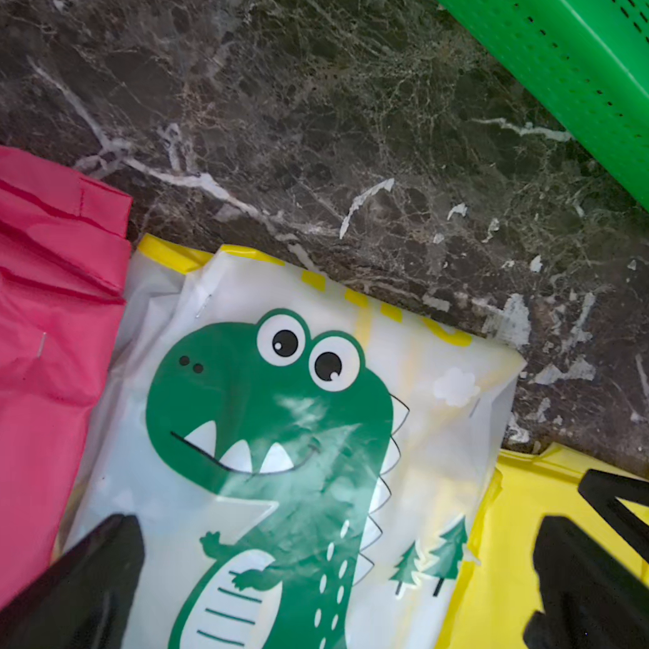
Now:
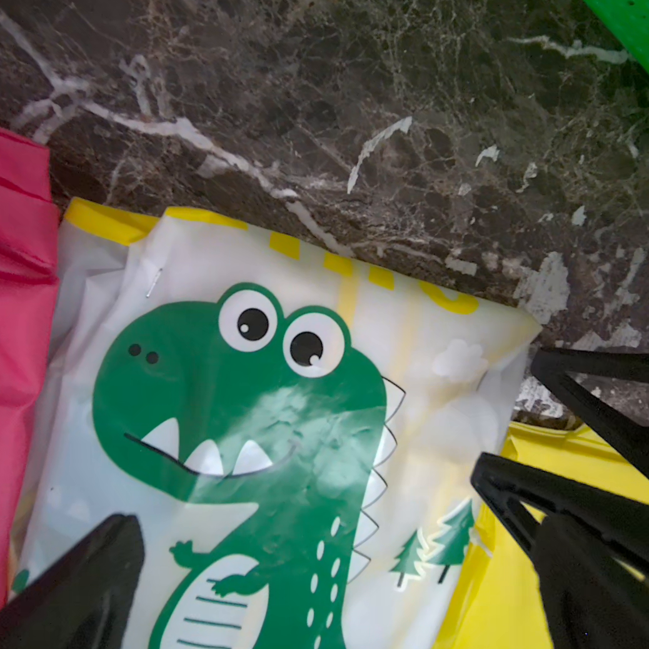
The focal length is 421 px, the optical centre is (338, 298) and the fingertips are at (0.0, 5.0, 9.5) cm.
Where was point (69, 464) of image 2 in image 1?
[121, 456]
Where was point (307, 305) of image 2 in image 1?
[330, 330]
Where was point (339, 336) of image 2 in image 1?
[356, 357]
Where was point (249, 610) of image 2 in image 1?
[263, 606]
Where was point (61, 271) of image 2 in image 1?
[128, 294]
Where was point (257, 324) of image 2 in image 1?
[288, 343]
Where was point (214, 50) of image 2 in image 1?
[234, 121]
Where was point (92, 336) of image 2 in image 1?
[150, 347]
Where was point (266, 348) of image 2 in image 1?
[294, 364]
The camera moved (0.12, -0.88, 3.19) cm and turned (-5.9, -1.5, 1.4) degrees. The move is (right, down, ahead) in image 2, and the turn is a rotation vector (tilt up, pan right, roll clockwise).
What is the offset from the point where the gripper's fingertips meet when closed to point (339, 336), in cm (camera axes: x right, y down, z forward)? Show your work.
In image 1: (356, 357)
Lens distortion: small, but non-square pixels can throw off triangulation
Depth by eye ≈ 16.6 cm
Right of the camera = (x − centre x) × depth ÷ focal length = (339 − 338) × 16.6 ÷ 421 = 0.0 cm
Down from the camera = (y − centre y) × depth ÷ focal length = (336 − 298) × 16.6 ÷ 421 = 1.5 cm
Offset = (right, down, depth) − fingertips = (0.0, 1.5, 16.6) − (0.0, 5.0, 9.5) = (0.0, -3.5, 7.1) cm
If I closed now, would that point be between the fingertips? no
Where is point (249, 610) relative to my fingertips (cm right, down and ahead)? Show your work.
In image 1: (263, 606)
Lens distortion: small
Corrected for the turn = (263, 606) rotated by (5.9, 1.5, -1.4) degrees = (285, 544)
Parallax in y = 544 − 610 = -66 px
Pixels from centre = 544 − 298 = 246 px
Depth = (focal length × move down − pixels from centre × move ahead) ÷ parallax = (421 × (-0.88) − 246 × 3.19) ÷ (-66) = (-370.48 − 784.74) ÷ (-66) = -1155.22 ÷ (-66) = 17.5 cm
Right of the camera ≈ -3.7 cm
Down from the camera ≈ 12.1 cm
Offset = (right, down, depth) − fingertips = (-3.7, 12.1, 17.5) − (0.0, 5.0, 9.5) = (-3.7, 7.1, 8.0) cm
If I closed now, would that point be between the fingertips? no
